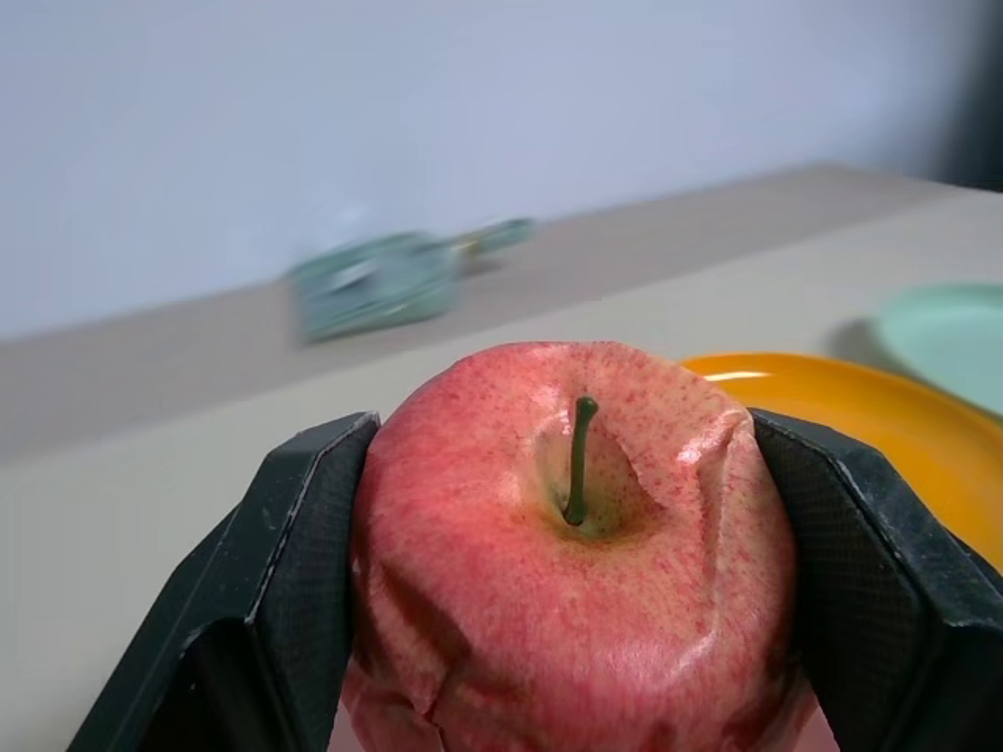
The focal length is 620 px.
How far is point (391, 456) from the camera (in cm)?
8.4
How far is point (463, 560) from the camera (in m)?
0.07
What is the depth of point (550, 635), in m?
0.06
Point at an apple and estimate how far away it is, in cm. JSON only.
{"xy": [572, 541], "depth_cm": 7.9}
